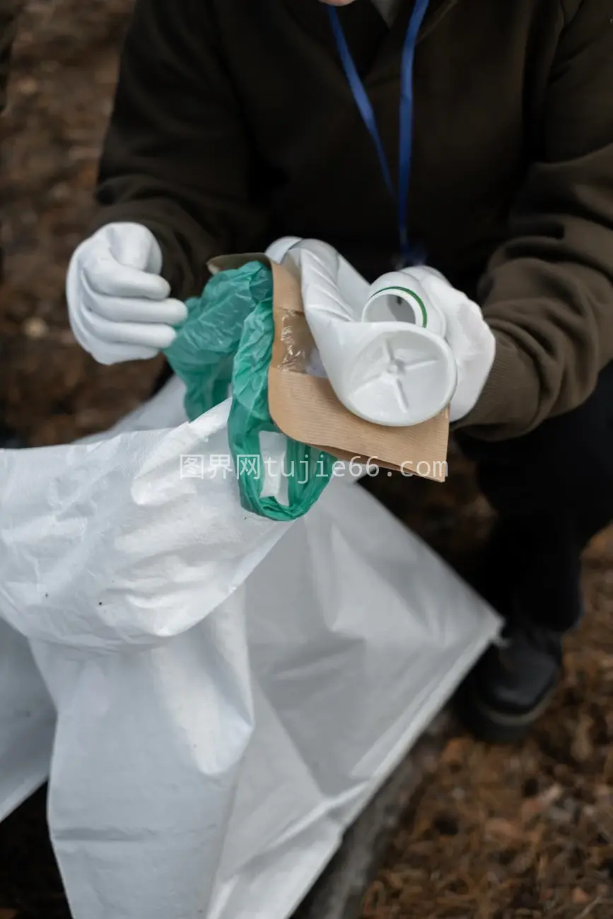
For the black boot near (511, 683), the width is 9.4 centimetres.
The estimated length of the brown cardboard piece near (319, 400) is 23.3 centimetres.
